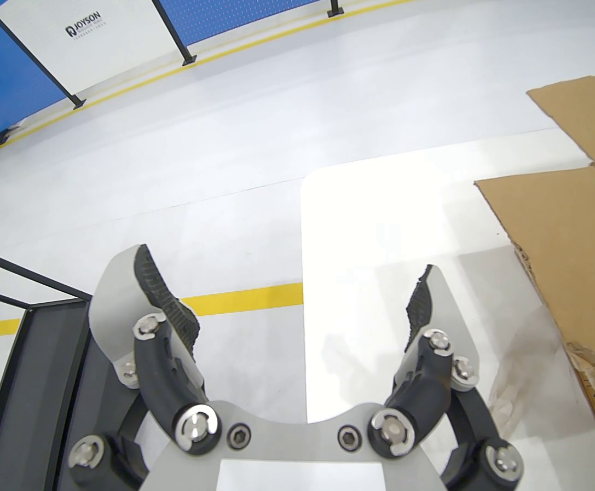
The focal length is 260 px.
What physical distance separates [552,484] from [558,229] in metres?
0.27

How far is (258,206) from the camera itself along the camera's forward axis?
4.458 ft

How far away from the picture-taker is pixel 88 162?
6.498 feet

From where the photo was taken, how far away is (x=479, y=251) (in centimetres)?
36.5

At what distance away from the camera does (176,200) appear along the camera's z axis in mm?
1520

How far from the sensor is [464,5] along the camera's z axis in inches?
74.07

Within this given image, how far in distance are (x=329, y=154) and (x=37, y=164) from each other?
2657 millimetres

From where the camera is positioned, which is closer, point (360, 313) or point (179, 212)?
point (360, 313)

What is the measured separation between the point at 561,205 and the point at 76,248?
2048 mm

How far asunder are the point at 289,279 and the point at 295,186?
51.5 centimetres

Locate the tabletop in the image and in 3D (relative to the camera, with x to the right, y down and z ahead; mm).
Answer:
[377,233], at (125, -19, 415)

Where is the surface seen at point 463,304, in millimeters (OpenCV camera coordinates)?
(215, 75, 335)

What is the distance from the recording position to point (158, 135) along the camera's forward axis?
6.276ft

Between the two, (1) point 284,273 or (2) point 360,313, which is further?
(1) point 284,273

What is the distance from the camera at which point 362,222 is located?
430 millimetres

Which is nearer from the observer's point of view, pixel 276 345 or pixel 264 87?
pixel 276 345

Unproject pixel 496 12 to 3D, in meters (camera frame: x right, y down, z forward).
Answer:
(1.407, -1.649, 1.758)

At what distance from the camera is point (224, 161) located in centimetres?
159.1
